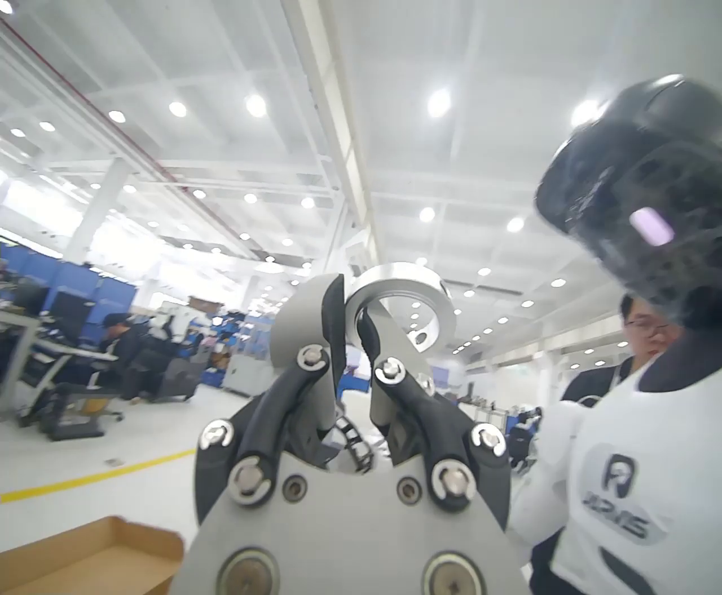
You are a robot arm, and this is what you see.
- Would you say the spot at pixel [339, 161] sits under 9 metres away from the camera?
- Yes.
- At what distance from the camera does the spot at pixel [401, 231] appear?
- 6.52 metres.
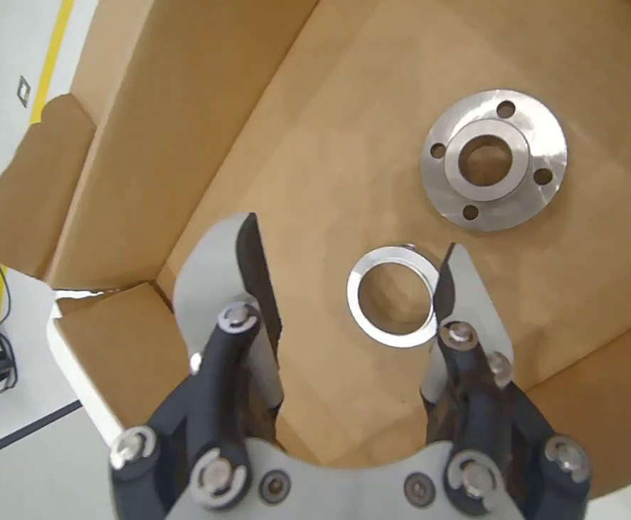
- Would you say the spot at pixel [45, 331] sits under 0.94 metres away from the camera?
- No.
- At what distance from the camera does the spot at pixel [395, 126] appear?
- 0.15 metres.
